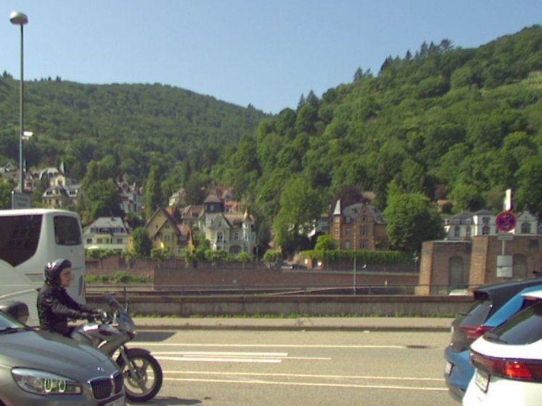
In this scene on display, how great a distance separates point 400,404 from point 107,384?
4.45 m

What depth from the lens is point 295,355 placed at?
15.9 meters

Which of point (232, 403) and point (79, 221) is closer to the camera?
point (232, 403)

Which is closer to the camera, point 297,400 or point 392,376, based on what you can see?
point 297,400

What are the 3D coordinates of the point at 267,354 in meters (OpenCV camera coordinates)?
(-0.08, 3.22, 15.98)

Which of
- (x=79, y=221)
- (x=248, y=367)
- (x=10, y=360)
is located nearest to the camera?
(x=10, y=360)

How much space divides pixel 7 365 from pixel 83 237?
16205mm

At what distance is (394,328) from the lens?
69.2 feet

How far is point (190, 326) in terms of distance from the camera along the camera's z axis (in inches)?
856

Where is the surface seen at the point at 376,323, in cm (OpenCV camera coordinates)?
(305, 347, 2216)

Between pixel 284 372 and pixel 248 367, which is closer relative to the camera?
pixel 284 372

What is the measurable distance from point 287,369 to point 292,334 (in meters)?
7.94

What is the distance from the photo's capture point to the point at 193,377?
1127 centimetres

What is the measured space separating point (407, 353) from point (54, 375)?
12.1 meters

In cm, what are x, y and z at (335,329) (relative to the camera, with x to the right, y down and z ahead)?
(177, 348, 2105)

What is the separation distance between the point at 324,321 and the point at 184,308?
14.9 ft

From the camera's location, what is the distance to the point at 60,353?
5.72 m

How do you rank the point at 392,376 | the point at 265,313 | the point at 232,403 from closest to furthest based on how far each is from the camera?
the point at 232,403, the point at 392,376, the point at 265,313

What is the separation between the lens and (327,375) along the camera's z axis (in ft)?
38.7

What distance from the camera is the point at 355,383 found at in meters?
11.0

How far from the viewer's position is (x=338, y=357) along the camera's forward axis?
50.2 feet

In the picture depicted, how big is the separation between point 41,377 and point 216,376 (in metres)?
6.44

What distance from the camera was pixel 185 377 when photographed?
37.3ft
